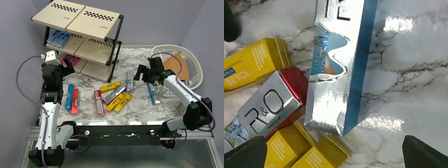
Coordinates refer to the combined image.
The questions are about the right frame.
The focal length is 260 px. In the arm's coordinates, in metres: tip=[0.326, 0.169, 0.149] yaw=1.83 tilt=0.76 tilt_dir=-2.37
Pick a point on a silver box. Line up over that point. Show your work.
Silver box: at (342, 35)
Spot straight below the gripper: (392, 100)
Gap right in the image ≈ -0.038 m
Gap up in the image ≈ 0.065 m
Image right, in the arm's axes = (cos(yaw), sin(yaw)) = (cos(1.83), sin(1.83)) = (-0.256, 0.967)
Image up, in the arm's axes = (-sin(yaw), cos(yaw)) = (-0.967, -0.256)
Move = gap right × image right + gap up × image up = -0.038 × (-0.256, 0.967) + 0.065 × (-0.967, -0.256) = (-0.053, -0.053) m
New position = tip + move = (0.326, 0.169) + (-0.053, -0.053) = (0.273, 0.116) m
Distance to move = √((-0.053)² + (-0.053)²) = 0.075 m
Lined up already (within 0.02 m)? 0.075 ≥ 0.02, so no
